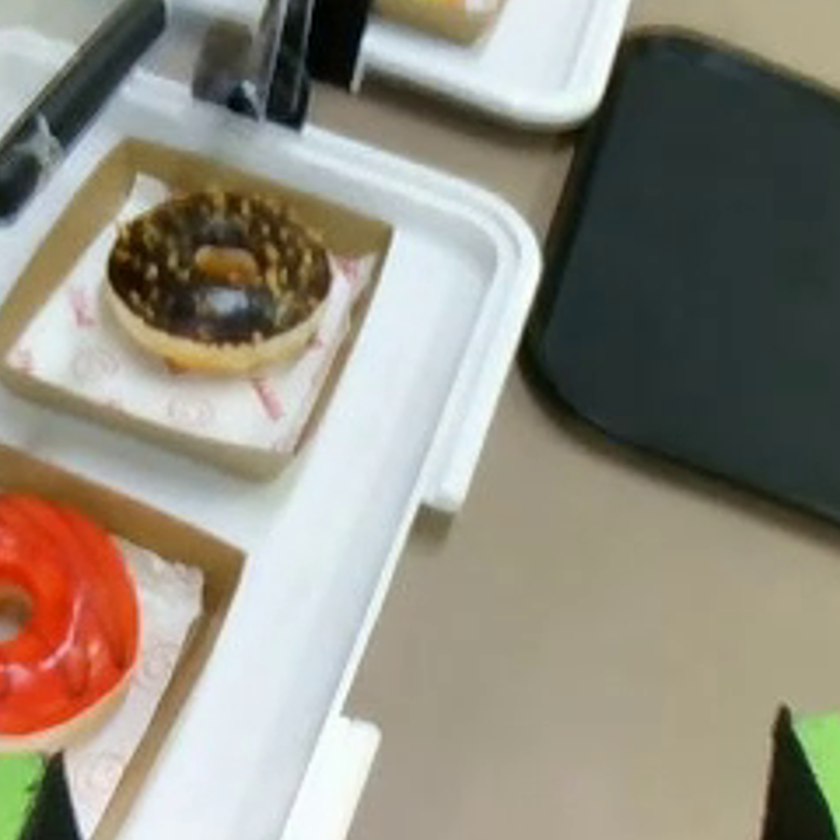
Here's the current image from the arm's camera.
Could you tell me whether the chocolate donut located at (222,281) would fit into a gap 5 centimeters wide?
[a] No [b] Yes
[a]
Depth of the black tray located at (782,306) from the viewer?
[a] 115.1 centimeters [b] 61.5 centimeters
[b]
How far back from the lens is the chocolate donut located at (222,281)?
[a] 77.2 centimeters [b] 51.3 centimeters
[b]
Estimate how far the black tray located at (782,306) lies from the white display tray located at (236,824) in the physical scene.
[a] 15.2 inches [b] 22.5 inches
[a]
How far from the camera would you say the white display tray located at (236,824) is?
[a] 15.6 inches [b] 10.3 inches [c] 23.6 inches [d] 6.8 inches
[a]
